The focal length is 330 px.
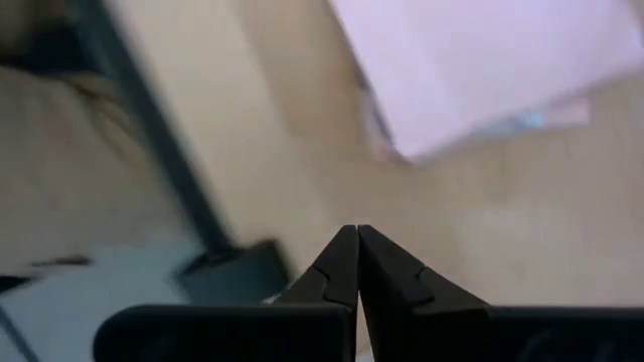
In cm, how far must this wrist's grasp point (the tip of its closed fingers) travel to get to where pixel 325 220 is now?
3.4

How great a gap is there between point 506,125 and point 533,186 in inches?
1.15

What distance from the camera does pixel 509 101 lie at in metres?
0.110

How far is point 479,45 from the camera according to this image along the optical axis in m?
0.107

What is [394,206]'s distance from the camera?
13.6cm

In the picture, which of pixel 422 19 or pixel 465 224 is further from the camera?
pixel 465 224

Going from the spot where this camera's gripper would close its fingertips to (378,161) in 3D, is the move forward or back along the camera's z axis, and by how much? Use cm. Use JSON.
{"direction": "forward", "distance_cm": 2.3}

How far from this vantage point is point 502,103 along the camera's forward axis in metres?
0.110

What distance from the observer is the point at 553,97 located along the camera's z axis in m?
0.111

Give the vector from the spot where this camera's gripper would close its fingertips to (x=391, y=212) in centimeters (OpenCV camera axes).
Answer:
(1.8, -0.6, 2.8)

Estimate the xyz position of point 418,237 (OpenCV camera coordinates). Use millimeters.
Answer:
(40, 24, 139)

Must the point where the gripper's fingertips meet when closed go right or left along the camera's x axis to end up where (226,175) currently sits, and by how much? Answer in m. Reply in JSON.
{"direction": "left", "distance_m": 0.053}

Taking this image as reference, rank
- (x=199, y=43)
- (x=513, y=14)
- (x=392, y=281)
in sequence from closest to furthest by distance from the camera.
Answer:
1. (x=392, y=281)
2. (x=513, y=14)
3. (x=199, y=43)

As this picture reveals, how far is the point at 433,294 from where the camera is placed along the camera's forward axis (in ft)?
0.200

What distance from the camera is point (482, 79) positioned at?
0.109m

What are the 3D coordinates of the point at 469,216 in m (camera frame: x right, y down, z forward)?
(0.060, 0.014, 0.133)

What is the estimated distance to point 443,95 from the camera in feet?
0.370

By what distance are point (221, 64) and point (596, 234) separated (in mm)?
164

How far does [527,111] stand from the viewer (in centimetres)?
11.4

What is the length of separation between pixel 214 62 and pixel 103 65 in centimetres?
4.8

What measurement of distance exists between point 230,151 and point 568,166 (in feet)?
0.438

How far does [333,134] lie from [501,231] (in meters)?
0.080

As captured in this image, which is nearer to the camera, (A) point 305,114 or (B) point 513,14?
(B) point 513,14

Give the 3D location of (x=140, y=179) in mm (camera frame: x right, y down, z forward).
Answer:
(-84, -1, 149)

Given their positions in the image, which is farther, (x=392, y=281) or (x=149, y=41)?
(x=149, y=41)

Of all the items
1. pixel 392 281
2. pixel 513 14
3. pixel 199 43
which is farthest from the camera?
pixel 199 43
